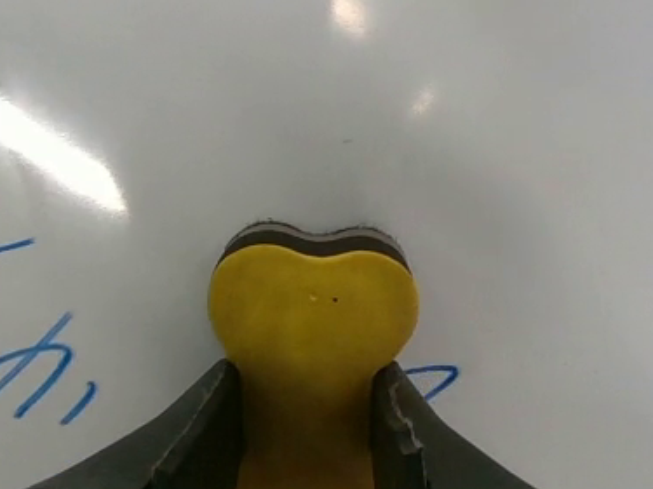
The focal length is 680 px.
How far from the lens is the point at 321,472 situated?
13.8 cm

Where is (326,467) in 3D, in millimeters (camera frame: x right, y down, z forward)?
(0, 46, 138)

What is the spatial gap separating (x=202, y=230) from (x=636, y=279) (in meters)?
0.10

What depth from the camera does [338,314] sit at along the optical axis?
12.6 cm

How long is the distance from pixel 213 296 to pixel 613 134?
0.09 metres

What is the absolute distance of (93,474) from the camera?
84 millimetres

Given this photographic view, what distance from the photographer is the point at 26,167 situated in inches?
5.47

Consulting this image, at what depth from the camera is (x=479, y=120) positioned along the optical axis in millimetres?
146

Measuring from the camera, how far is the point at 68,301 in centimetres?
14.7

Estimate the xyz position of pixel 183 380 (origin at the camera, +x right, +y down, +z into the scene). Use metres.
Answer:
(-0.033, 0.031, 0.154)

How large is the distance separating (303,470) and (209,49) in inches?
3.40

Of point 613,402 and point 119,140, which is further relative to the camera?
point 613,402

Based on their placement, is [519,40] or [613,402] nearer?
[519,40]

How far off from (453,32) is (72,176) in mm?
82

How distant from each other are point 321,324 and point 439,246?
0.04 m

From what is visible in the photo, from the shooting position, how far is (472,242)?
0.499ft

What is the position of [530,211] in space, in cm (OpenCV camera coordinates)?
(4.5, -0.7, 15.2)

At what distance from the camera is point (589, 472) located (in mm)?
169

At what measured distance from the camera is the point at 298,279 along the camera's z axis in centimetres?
12.4

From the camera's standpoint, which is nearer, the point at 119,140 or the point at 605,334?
the point at 119,140

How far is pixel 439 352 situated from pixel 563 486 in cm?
5.2
